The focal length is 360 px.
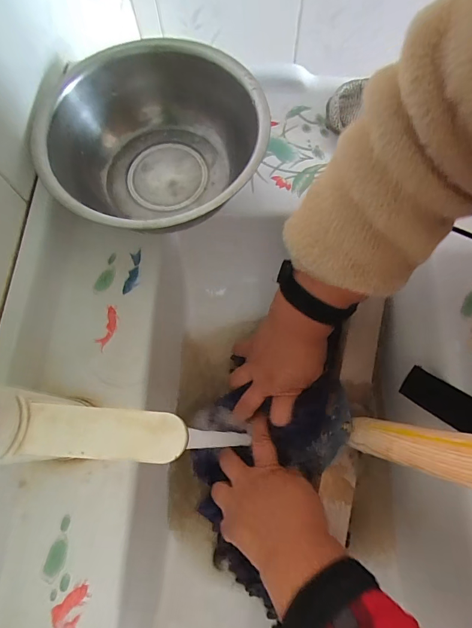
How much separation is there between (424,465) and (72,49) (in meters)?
1.034

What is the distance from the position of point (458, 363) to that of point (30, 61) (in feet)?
3.598

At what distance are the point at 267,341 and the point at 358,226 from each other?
0.160 metres

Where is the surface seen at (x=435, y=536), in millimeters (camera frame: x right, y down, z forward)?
(180, 201, 323)

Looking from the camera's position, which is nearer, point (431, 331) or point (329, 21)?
point (431, 331)

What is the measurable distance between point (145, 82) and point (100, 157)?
92 mm

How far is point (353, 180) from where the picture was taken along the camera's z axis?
228 mm

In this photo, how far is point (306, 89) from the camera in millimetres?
405

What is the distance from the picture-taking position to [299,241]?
0.275 m

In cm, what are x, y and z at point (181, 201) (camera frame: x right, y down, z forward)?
(-6.0, -12.5, 39.5)

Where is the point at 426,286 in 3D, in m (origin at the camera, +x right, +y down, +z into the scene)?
(0.198, -0.029, 0.372)

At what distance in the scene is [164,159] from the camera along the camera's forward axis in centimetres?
40.8

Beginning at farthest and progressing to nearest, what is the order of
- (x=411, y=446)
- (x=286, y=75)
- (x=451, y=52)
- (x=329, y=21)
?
(x=329, y=21) > (x=286, y=75) > (x=411, y=446) > (x=451, y=52)

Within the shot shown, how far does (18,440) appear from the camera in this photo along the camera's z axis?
0.665 feet

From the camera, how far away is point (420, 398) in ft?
1.082

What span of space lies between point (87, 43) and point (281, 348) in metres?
0.837

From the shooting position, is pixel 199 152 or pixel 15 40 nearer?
pixel 199 152

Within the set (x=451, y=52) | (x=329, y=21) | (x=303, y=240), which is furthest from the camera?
(x=329, y=21)

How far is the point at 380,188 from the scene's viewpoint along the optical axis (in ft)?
0.719

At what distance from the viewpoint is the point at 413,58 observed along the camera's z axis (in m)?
0.186

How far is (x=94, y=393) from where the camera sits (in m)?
0.332

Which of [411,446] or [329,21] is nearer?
[411,446]

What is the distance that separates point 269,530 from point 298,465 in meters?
0.092
